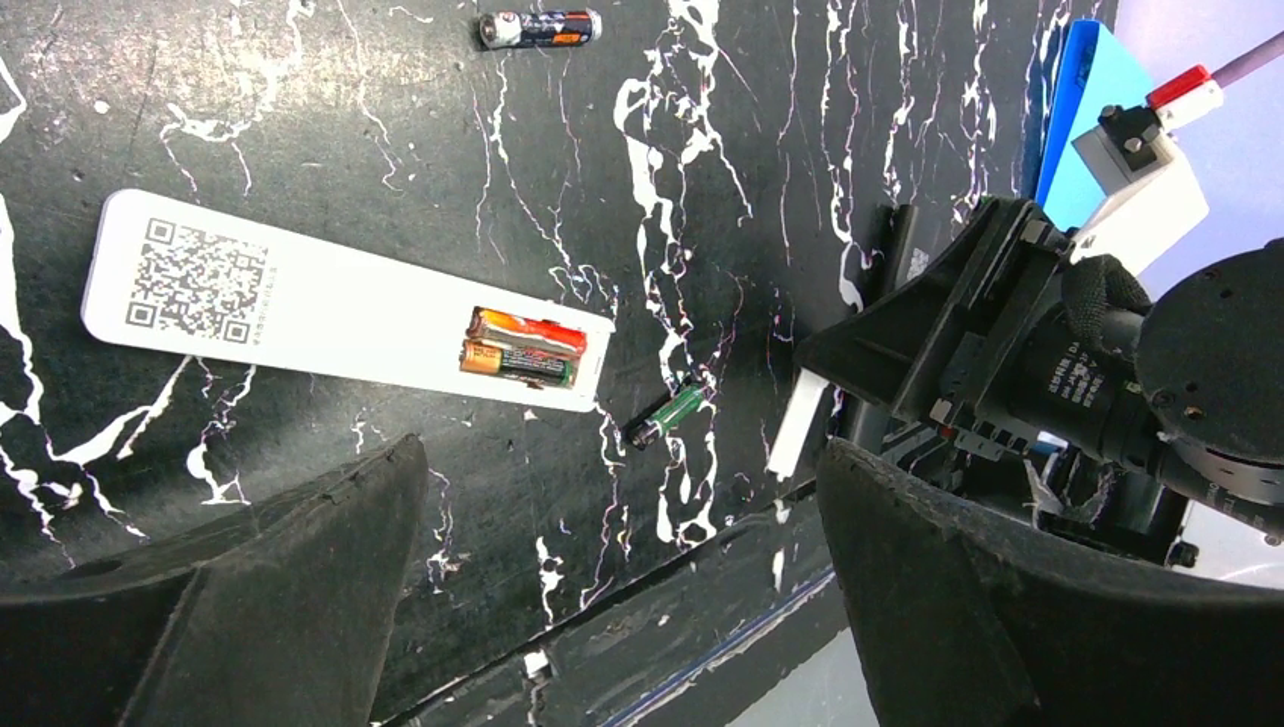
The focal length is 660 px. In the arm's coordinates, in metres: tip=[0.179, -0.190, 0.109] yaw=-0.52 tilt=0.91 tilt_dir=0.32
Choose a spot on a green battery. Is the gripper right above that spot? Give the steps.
Green battery: at (692, 394)
Going straight down, the gripper lands at: (462, 379)
Error right in the picture: about 0.116 m
Error up in the picture: about -0.029 m
Picture right, in the arm's axes = (cos(yaw), sin(yaw)) = (cos(-0.52), sin(-0.52)) = (0.868, -0.497)
Picture up, in the arm's axes = (-sin(yaw), cos(yaw)) = (0.497, 0.868)
Move = error right * picture right + error up * picture up = 0.116 * (0.868, -0.497) + (-0.029) * (0.497, 0.868) = (0.086, -0.083) m
Goal = tip + move = (0.179, -0.190) + (0.086, -0.083) = (0.265, -0.273) m
Length of the move = sqrt(0.086^2 + (-0.083)^2) = 0.120 m
Lined up (within 0.02 m)? 0.120 >= 0.02, so no
